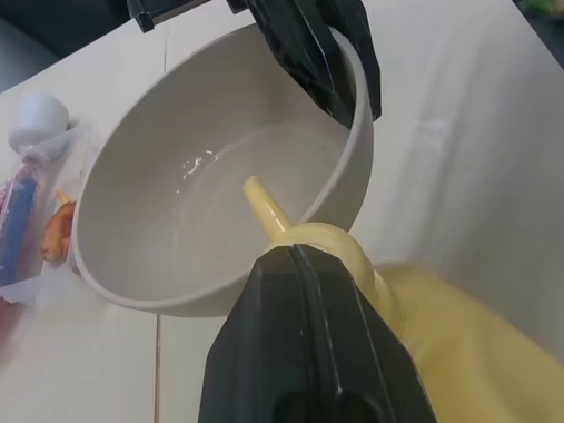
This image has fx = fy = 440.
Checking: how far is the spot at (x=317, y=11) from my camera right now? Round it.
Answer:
16 cm.
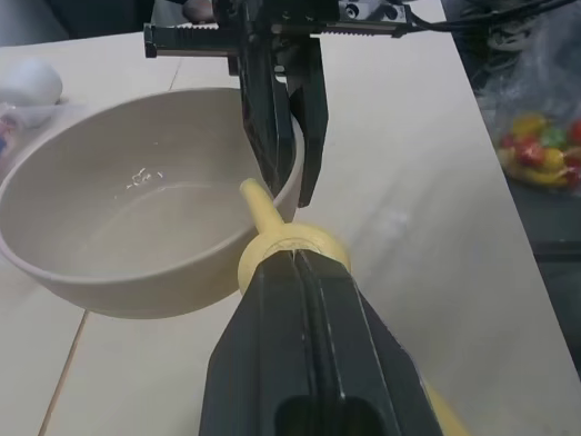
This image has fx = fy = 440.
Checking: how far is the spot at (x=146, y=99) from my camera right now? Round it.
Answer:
23 cm.
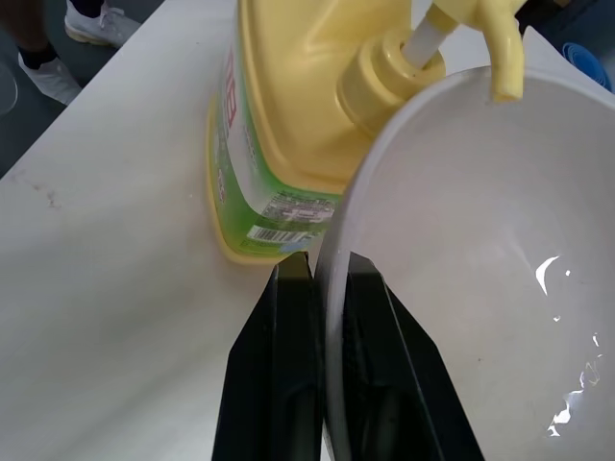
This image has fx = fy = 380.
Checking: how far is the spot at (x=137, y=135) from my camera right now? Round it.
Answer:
25 cm.
